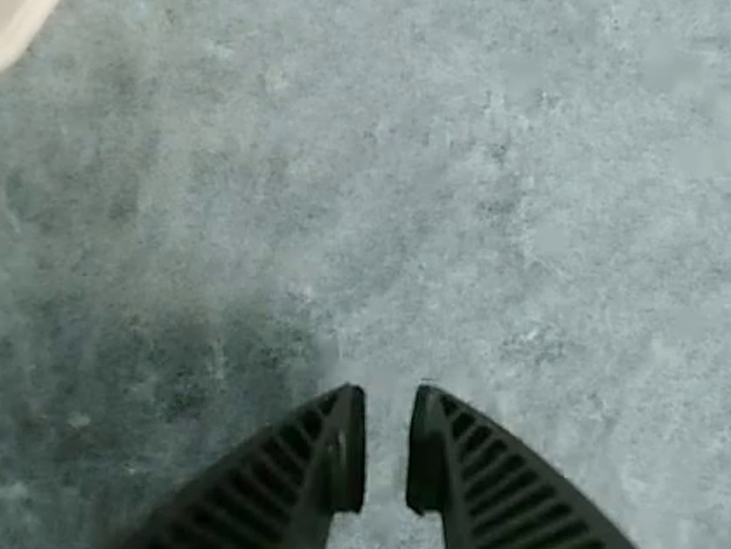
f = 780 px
How far away does point [75, 463] sit from the point where this was shot in cm?
17.5 cm.

How far away does point [151, 19] sit from the point where this was shot in cm?
22.8 cm.

How far away does point [202, 346] sit from the point where this was shot in cm?
18.7 cm.

How far away does point [7, 39] sit from the point where this was shot in cm?
22.0 cm.

How far away does point [346, 244] sit from the point where this was shot in cm?
20.0 cm.

